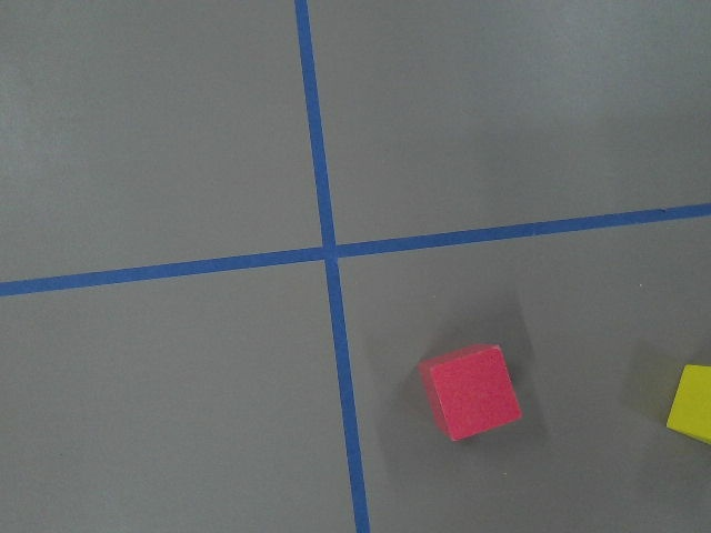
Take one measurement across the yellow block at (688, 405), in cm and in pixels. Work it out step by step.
True size ≈ 5.2 cm
Edges: (688, 365), (688, 435)
Size in pixels = 435 − 365 = 70 px
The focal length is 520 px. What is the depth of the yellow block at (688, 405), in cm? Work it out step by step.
Depth = focal length × true size / size in pixels = 520 × 5.2 / 70 = 38.6 cm
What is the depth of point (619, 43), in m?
0.42
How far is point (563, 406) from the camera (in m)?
0.39
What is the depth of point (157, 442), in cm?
37.1
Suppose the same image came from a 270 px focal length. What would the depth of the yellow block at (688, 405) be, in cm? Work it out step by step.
Depth = focal length × true size / size in pixels = 270 × 5.2 / 70 = 20.1 cm
